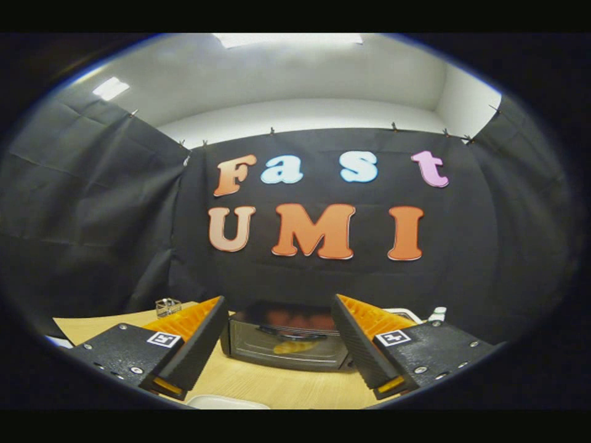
Q: For this image, is point column 324, row 83 less than 13 ft away from the camera? True or false?
A: true
Q: For this image, is point column 290, row 95 less than 4.4 ft away from the camera? True or false?
A: false
Q: For this image, is point column 273, row 176 less than 4.7 ft away from the camera? True or false?
A: true
Q: For this image, is point column 263, row 114 less than 9.2 ft away from the camera? True or false?
A: true
Q: For this image, is point column 164, row 128 less than 12 ft away from the camera? True or false?
A: true
